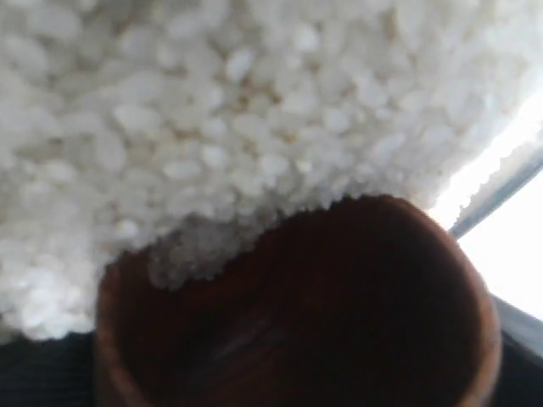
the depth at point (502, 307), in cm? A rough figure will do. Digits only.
9
